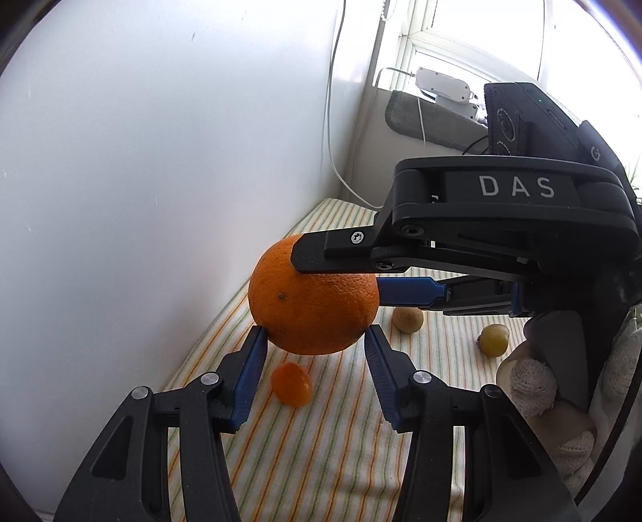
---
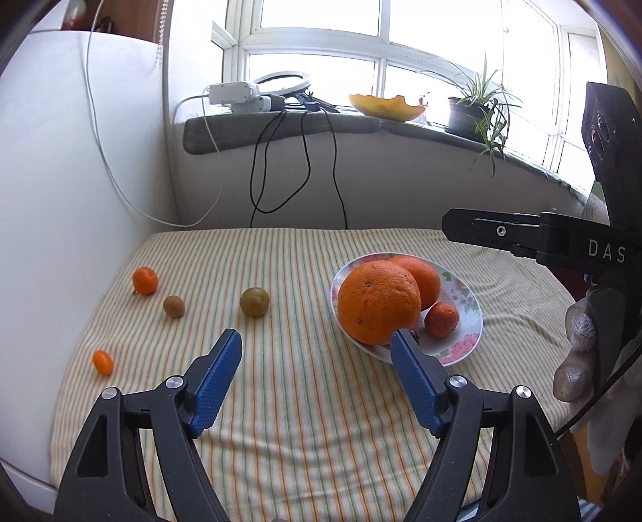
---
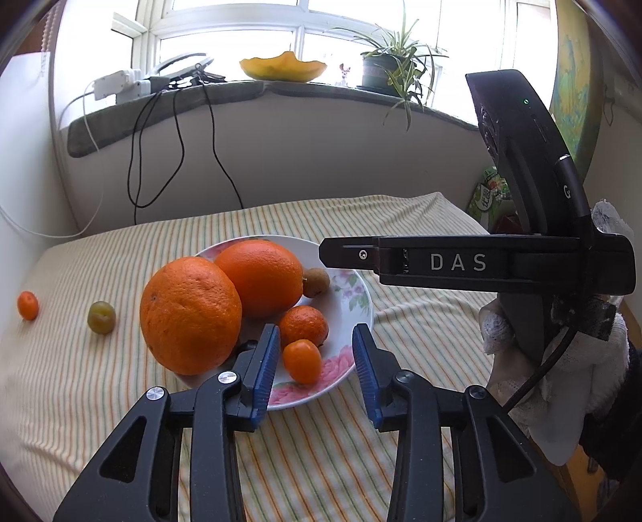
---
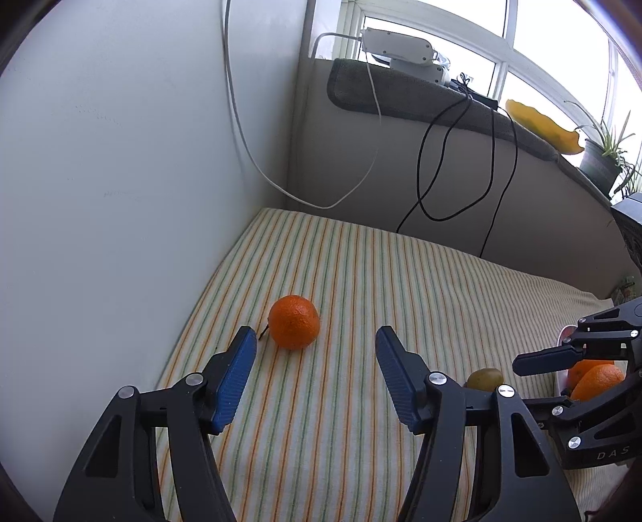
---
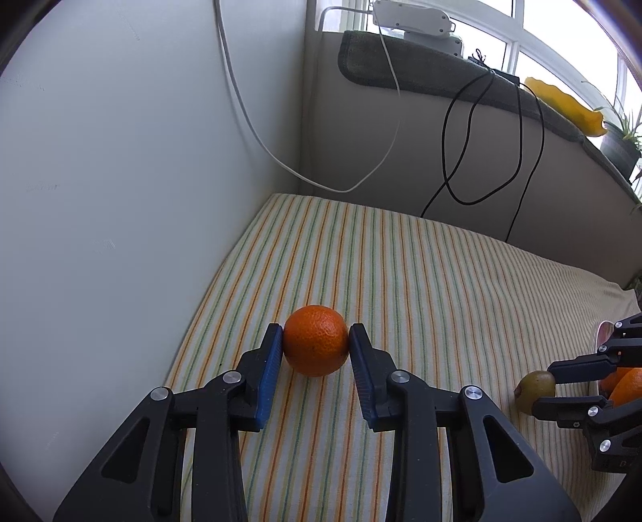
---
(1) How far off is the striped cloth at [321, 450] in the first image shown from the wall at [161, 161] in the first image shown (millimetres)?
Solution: 168 mm
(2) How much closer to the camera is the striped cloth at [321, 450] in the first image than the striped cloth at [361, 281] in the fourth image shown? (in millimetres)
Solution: 108 mm
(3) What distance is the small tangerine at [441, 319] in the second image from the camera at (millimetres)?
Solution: 222 mm
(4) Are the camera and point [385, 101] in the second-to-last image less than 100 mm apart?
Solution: nope
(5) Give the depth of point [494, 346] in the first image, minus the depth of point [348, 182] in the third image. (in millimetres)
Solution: -371 mm
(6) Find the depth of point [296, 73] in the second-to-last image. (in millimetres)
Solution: 277 mm
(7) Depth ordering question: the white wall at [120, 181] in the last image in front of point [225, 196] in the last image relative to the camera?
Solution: yep
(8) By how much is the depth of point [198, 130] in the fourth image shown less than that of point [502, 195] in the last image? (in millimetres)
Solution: 176 mm
